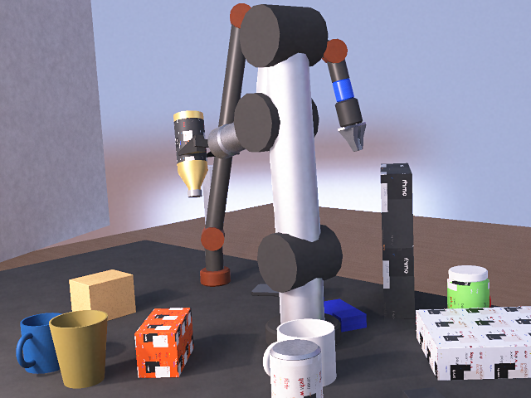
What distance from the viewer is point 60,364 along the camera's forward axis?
107.9 centimetres

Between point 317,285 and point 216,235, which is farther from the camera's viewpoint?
point 216,235

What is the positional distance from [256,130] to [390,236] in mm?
346

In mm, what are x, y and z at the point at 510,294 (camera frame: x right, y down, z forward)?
(1373, 537, 3803)

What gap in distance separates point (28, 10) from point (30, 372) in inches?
199.66

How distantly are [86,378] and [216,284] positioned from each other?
581 mm

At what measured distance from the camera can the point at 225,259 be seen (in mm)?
1900

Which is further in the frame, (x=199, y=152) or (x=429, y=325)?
(x=199, y=152)

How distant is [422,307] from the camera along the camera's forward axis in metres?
1.393

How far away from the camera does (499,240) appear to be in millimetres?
5191

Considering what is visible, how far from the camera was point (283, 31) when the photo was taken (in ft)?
3.606

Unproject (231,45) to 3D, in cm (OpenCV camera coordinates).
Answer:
(-7.8, -35.5, 156.8)

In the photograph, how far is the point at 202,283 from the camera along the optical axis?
5.388 ft

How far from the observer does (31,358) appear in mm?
1142

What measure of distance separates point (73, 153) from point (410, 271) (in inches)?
208.73

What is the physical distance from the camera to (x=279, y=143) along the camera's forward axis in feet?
3.797

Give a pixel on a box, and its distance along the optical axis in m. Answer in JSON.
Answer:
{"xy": [397, 241], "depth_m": 1.304}

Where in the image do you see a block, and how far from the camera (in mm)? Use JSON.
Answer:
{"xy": [346, 314], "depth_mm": 1286}
